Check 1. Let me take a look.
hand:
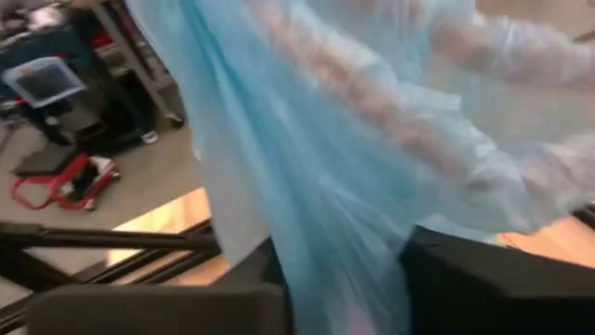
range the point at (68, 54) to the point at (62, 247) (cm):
184
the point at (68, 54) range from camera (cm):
173
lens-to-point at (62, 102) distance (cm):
198
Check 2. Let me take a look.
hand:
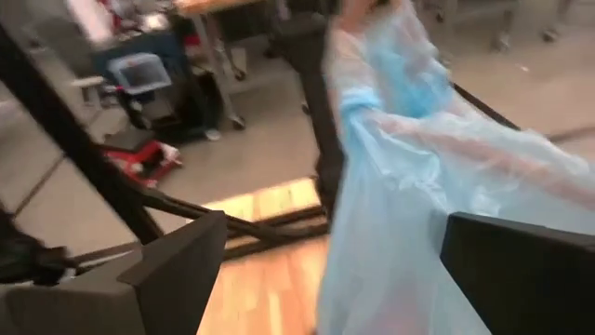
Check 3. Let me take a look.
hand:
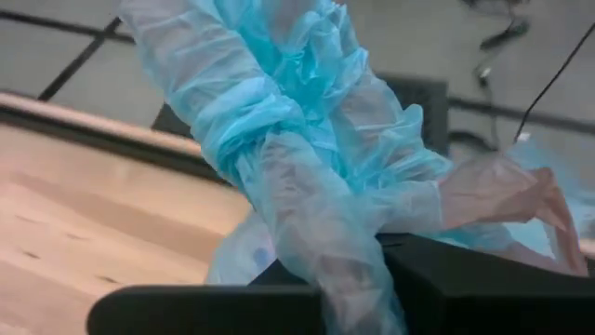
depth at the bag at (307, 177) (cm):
8
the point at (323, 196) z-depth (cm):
8
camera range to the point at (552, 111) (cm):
130
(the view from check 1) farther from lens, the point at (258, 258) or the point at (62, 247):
point at (62, 247)
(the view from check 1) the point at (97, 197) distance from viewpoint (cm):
196
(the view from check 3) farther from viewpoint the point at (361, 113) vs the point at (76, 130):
point at (76, 130)
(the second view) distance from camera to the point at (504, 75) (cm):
239
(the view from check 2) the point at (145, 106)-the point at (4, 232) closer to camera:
point at (4, 232)
